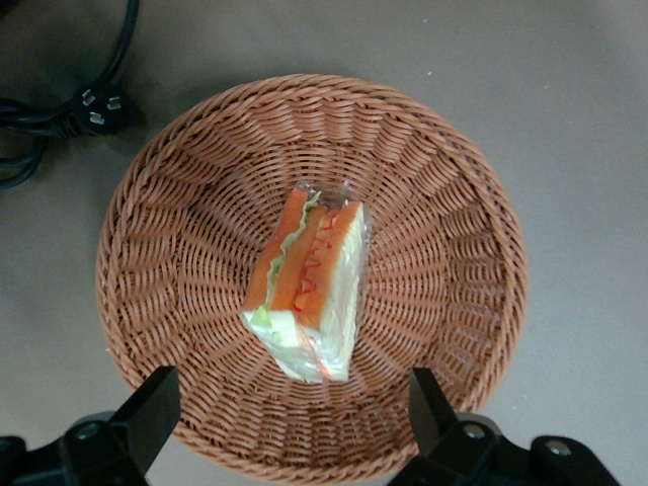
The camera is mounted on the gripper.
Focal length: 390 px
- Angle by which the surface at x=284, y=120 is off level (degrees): 57°
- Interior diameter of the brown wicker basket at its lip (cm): 27.2 centimeters
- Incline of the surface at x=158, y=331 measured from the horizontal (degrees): 57°
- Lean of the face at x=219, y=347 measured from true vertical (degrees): 87°
